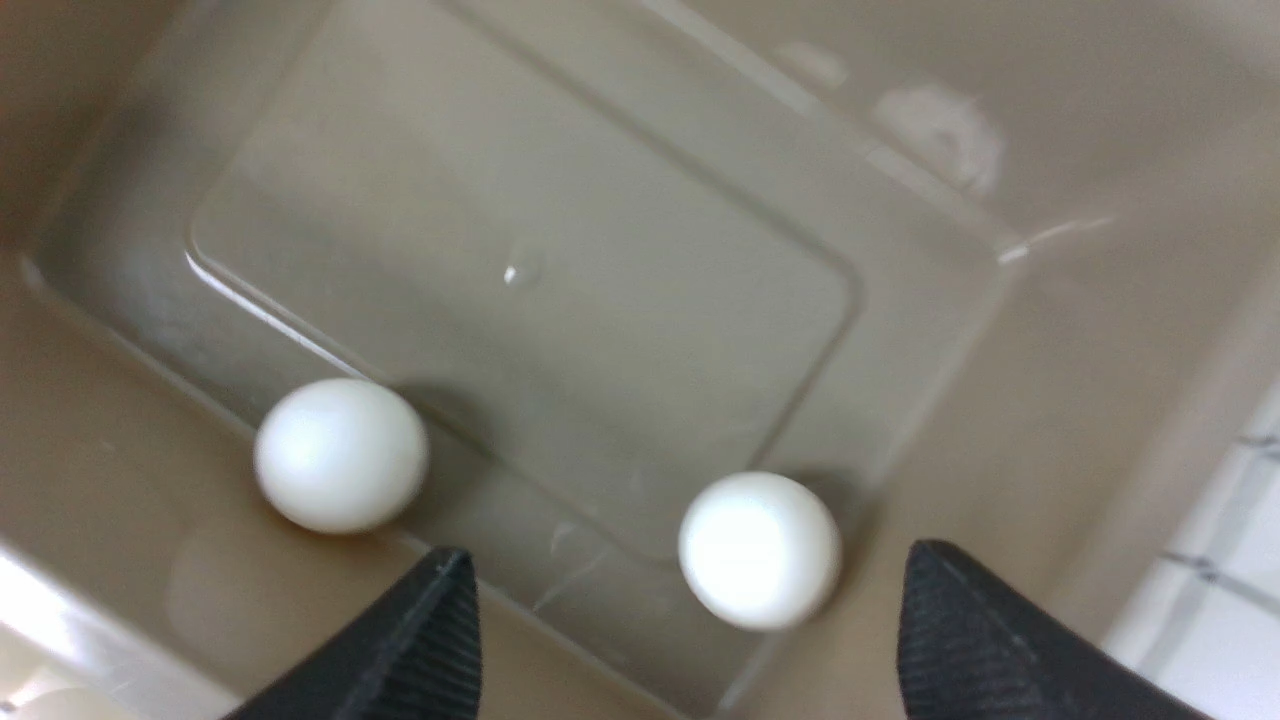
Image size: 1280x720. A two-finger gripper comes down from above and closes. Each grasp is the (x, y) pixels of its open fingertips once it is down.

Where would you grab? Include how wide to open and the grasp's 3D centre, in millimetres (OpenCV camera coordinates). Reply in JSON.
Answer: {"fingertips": [[677, 627], [824, 458]], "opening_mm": 63, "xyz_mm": [26, 47, 257]}

